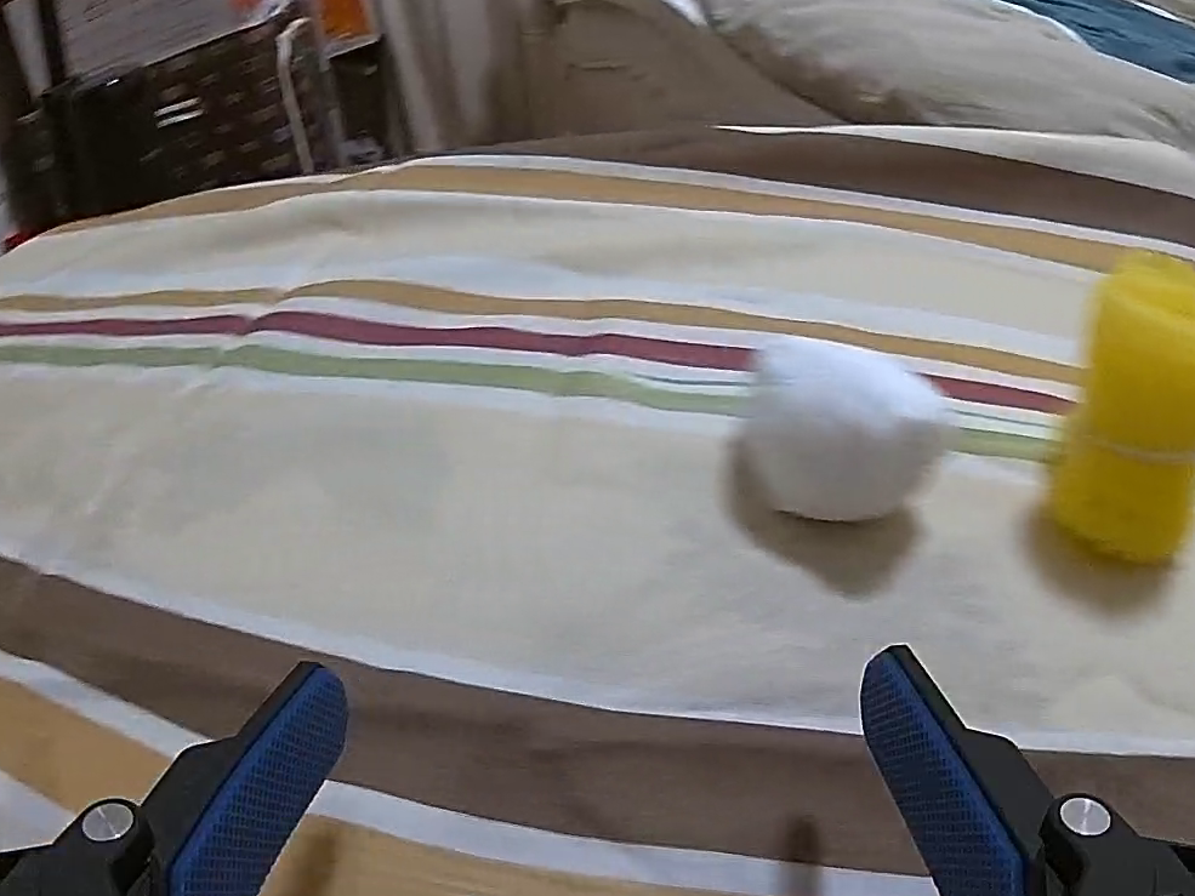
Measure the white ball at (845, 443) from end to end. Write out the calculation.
Actual size ≈ 4.1 cm
Opposite edges: (831, 520), (864, 350)
Apparent size = √((864 - 831)² + (520 - 350)²) = 173 px
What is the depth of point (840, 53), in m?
0.472
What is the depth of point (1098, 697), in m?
0.136
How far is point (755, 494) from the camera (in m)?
0.186
